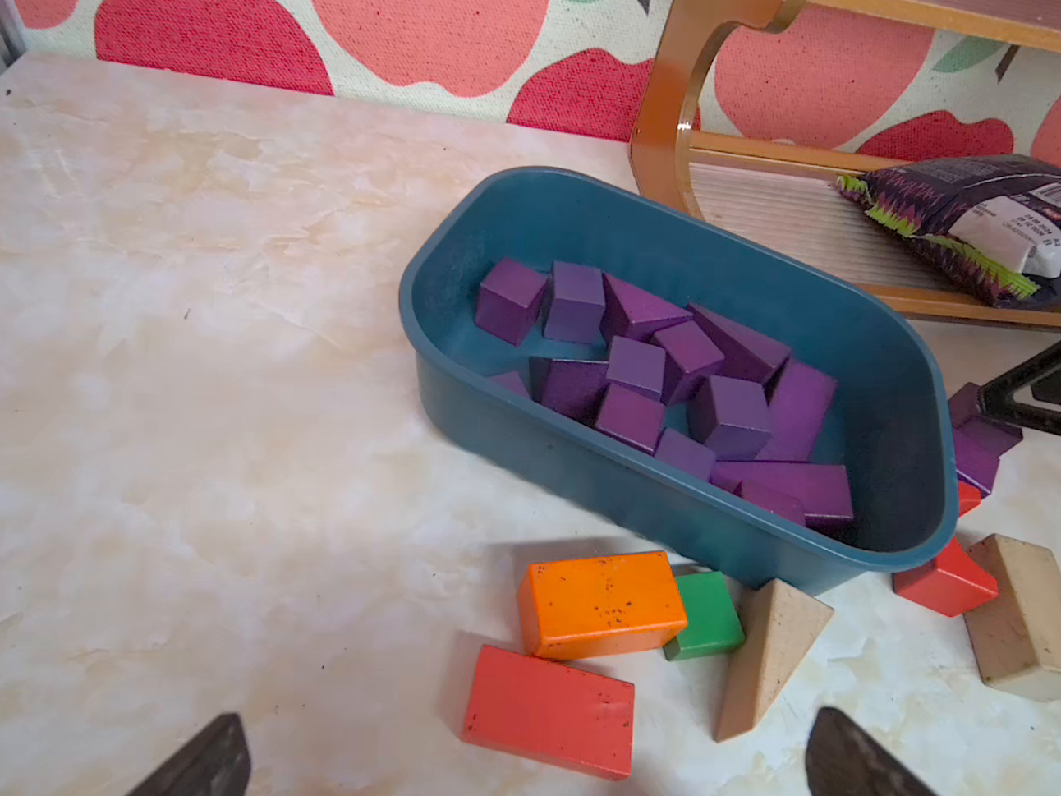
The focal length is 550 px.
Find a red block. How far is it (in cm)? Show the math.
Location: (549, 712)
Opposite edges: (472, 692), (632, 733)
Size in the image = sqrt((632 - 472)^2 + (733 - 692)^2) = 165 px
True size ≈ 5.9 cm
Depth = focal length * true size / size in the image = 550 * 5.9 / 165 = 19.7 cm
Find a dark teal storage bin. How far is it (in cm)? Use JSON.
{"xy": [539, 216], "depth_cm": 31.4}
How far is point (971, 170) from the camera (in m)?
0.417
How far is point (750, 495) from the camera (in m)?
0.248
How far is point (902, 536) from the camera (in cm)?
22.3
